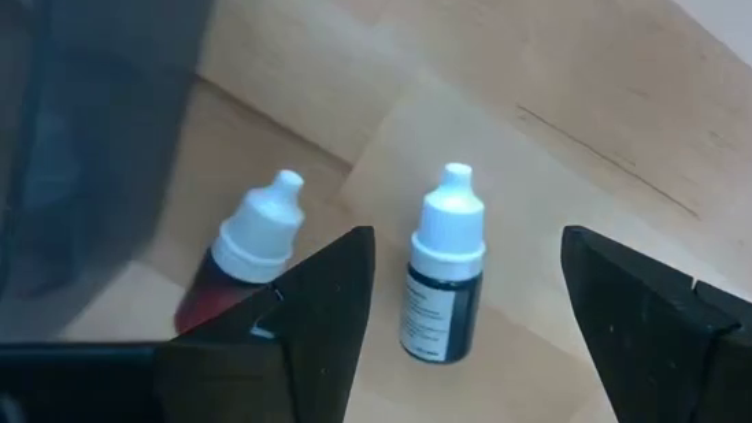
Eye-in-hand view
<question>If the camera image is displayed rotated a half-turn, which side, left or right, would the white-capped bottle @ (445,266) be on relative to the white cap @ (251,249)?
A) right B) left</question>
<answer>B)</answer>
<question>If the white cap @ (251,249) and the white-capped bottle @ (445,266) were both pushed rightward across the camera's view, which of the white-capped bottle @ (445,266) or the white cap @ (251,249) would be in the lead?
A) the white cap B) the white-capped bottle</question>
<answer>B)</answer>
